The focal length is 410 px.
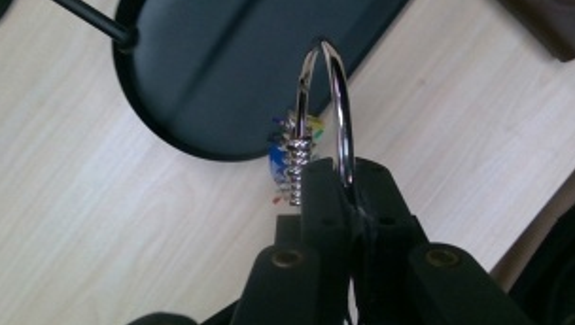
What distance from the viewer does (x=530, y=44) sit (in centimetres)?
31.6

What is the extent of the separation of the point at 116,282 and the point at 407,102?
0.27 metres

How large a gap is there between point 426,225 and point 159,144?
221 millimetres

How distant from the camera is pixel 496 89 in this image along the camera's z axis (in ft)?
1.05

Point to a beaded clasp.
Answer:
(296, 167)

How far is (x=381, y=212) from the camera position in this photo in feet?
0.28

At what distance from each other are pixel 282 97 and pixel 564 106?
0.23 meters

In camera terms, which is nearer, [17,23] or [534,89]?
[17,23]

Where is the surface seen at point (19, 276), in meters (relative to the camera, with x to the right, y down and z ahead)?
(-0.206, 0.088, 0.322)

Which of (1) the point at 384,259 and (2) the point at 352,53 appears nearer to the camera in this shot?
(1) the point at 384,259

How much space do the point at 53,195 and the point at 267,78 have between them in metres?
0.18

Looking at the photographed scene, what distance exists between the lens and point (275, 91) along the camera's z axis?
0.31 metres

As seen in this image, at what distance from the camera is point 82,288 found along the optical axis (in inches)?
12.84

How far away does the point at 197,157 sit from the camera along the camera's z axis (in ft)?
1.02

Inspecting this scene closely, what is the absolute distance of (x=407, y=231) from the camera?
3.12 inches

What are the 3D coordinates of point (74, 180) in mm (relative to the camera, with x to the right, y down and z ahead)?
(-159, 14, 313)

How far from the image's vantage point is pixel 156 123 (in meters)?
0.31

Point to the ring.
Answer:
(328, 110)

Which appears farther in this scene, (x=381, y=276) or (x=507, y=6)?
(x=507, y=6)
